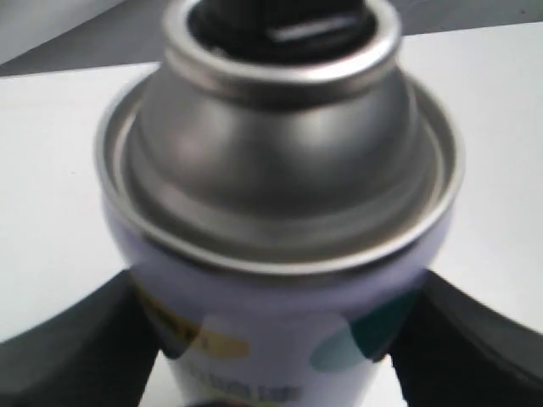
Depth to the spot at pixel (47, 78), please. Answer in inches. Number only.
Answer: 12.8
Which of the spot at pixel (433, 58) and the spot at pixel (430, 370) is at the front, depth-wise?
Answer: spot at pixel (430, 370)
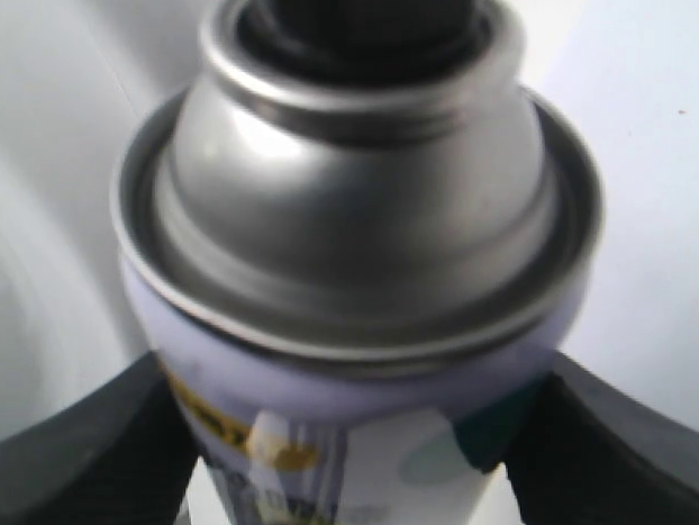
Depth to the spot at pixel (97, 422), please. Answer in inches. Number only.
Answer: 3.2
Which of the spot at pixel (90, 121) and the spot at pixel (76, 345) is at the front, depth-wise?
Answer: spot at pixel (90, 121)
